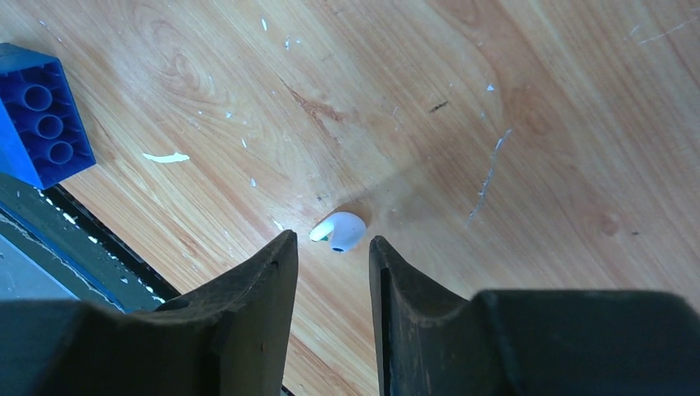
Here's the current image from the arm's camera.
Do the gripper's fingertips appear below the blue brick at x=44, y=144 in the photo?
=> Yes.
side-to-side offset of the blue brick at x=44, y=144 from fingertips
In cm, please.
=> Best guess: 15.6 cm to the left.
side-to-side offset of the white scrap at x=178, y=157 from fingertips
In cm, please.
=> Best guess: 8.3 cm to the left.
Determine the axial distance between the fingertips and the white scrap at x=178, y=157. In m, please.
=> Close to 0.053 m.
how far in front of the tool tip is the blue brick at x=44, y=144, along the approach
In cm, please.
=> 5.9 cm ahead.
